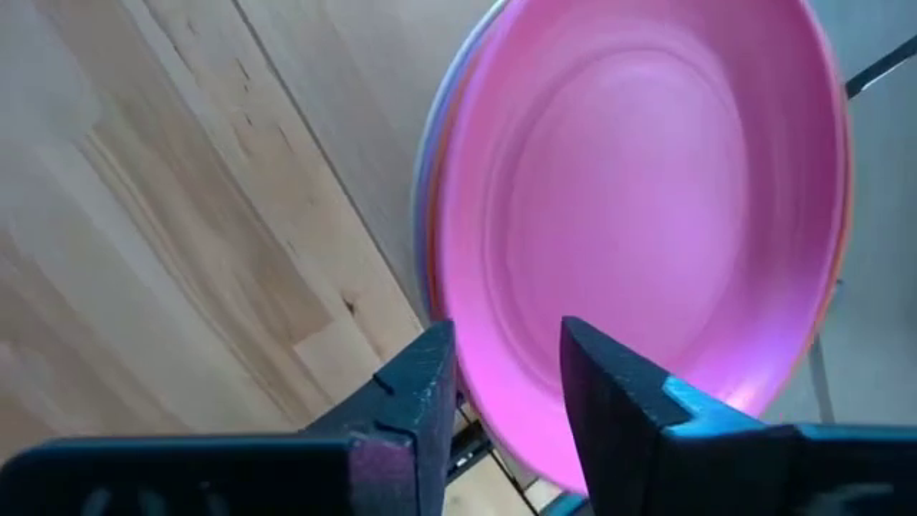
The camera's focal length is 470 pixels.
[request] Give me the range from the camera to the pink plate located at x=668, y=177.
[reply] 18.9cm.
